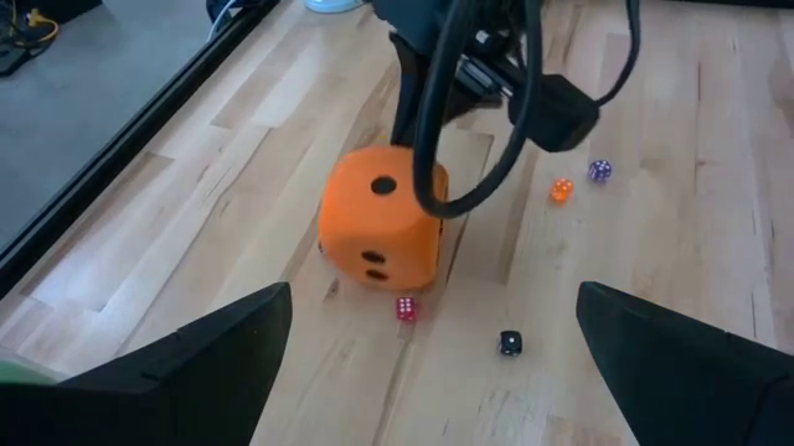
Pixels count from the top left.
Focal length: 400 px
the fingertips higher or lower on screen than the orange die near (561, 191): lower
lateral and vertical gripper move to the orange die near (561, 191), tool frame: 4.9 inches right and 1.3 inches down
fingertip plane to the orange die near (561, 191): 9.2 inches
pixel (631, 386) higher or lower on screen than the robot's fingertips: lower
